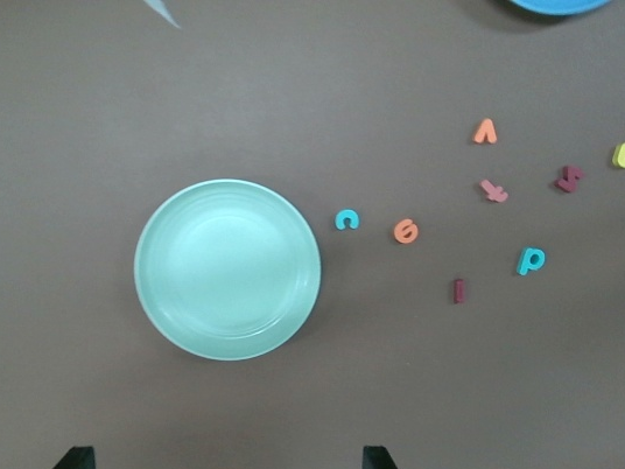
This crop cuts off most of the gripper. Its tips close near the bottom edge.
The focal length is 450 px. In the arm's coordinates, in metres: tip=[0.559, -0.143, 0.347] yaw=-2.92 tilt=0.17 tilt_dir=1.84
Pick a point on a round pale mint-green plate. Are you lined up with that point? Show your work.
Round pale mint-green plate: at (227, 261)
Spot straight below the gripper: (246, 260)
Gap right in the picture ≈ -0.022 m
Gap up in the picture ≈ 0.000 m
Picture right, in the arm's axes = (cos(yaw), sin(yaw)) = (cos(-2.92), sin(-2.92)) = (-0.976, -0.220)
Picture up, in the arm's axes = (-sin(yaw), cos(yaw)) = (0.220, -0.976)
Move = gap right × picture right + gap up × picture up = -0.022 × (-0.976, -0.220) + 0.000 × (0.220, -0.976) = (0.021, 0.005) m
Target = tip + move = (0.559, -0.143) + (0.021, 0.005) = (0.580, -0.138) m
Distance to move = √(0.021² + 0.005²) = 0.022 m
Lined up (within 0.02 m)? 0.022 ≥ 0.02, so no
